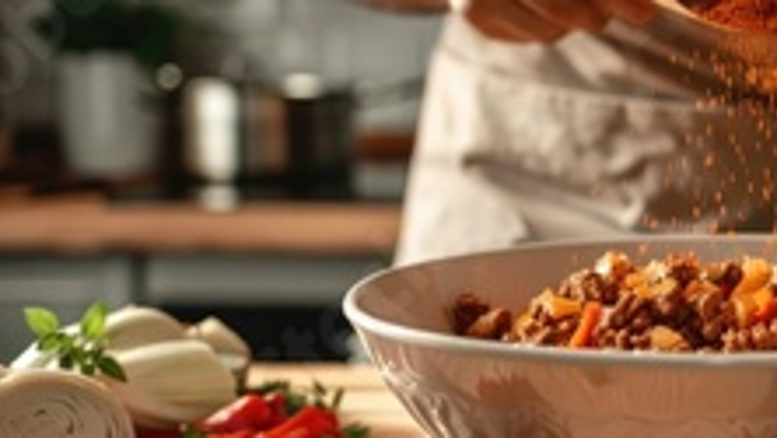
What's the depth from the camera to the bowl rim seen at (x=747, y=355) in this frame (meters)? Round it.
~1.03 meters.
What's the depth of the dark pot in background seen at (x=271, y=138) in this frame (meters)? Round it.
~2.41 meters.
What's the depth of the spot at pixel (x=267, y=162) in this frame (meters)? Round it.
~2.42 meters.
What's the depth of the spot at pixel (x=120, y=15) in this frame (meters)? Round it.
~2.56 meters.
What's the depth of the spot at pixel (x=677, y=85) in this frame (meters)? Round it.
~1.61 meters.
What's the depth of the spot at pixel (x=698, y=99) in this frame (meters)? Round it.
~1.61 meters.
